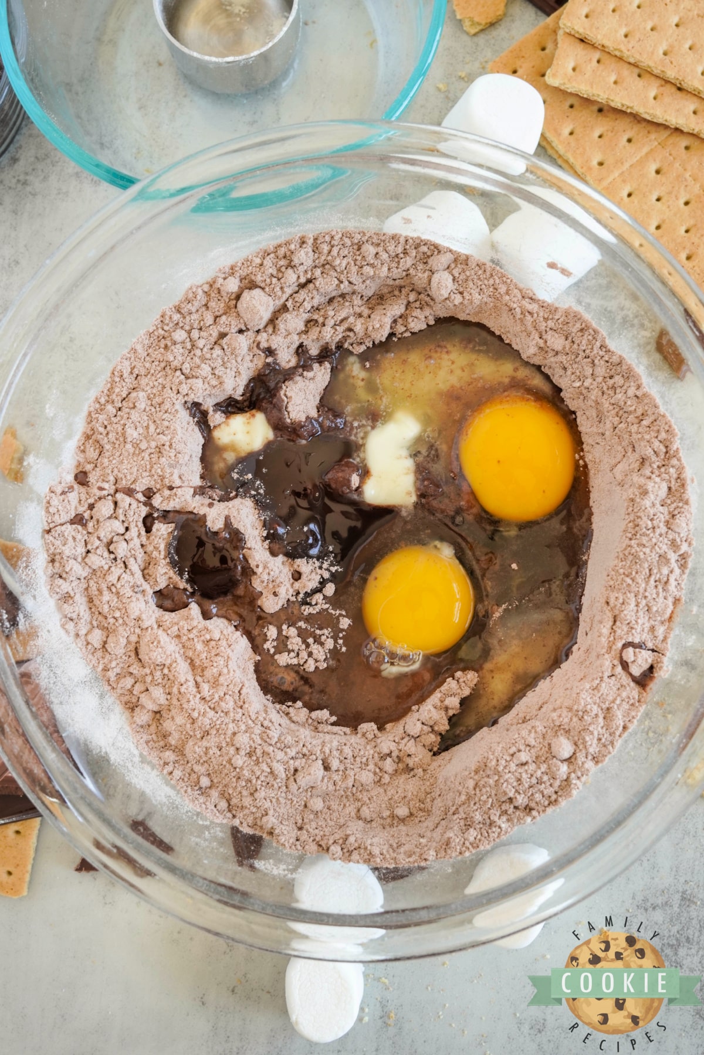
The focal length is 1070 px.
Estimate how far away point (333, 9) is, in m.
0.383
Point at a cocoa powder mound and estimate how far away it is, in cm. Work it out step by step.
Position in the image: (220, 664)
Opposite edges: (141, 337), (573, 790)
Span in pixels = √((573 − 141)² + (790 − 337)²) = 626 px
Physical span ≈ 20.2 cm
Distance = focal length × physical span ÷ span in pixels = 1070 × 20.2 ÷ 626 = 34.5 cm
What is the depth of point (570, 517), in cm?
35.8
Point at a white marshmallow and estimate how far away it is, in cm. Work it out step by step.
Position in the image: (444, 223)
Opposite edges: (395, 212), (488, 233)
Span in pixels = √((488 − 395)² + (233 − 212)²) = 95 px
Physical span ≈ 3.1 cm
Distance = focal length × physical span ÷ span in pixels = 1070 × 3.1 ÷ 95 = 34.9 cm
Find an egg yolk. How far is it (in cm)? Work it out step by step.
Position in the image: (517, 457)
Opposite edges: (503, 395), (533, 519)
Span in pixels = √((533 − 503)² + (519 − 395)²) = 128 px
Physical span ≈ 4.2 cm
Distance = focal length × physical span ÷ span in pixels = 1070 × 4.2 ÷ 128 = 35.1 cm
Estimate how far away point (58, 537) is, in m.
0.339
